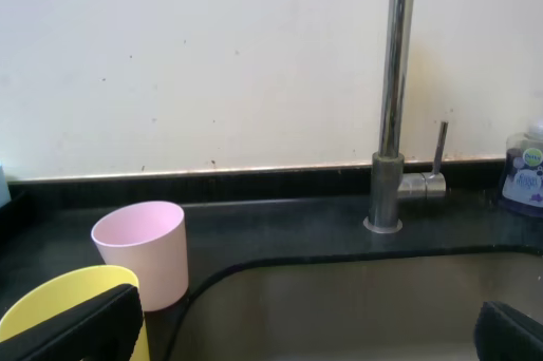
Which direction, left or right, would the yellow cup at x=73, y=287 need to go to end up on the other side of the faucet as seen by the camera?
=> Right.
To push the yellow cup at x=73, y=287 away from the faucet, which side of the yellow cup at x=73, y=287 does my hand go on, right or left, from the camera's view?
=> Right.
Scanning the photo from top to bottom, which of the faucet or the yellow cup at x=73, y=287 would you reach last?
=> The yellow cup.
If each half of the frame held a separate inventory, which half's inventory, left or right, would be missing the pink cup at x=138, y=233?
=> Right.
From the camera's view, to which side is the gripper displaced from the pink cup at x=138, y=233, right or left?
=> Right.
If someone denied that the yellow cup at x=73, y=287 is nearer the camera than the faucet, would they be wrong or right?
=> Wrong.
